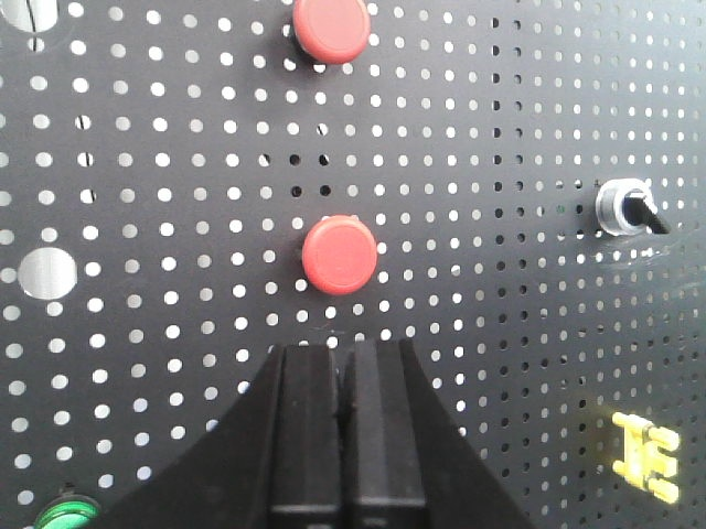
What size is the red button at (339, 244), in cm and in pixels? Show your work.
Physical span ≈ 3.9 cm
Opposite edges: (339, 215), (339, 294)
Span in pixels = 294 − 215 = 79 px
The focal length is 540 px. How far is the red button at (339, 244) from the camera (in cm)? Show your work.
Distance = focal length × physical span ÷ span in pixels = 540 × 3.9 ÷ 79 = 26.7 cm
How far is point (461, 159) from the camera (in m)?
0.312
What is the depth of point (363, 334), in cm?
29.2
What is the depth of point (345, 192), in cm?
28.4
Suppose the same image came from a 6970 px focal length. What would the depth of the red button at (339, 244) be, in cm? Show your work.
Distance = focal length × physical span ÷ span in pixels = 6970 × 3.9 ÷ 79 = 344.1 cm
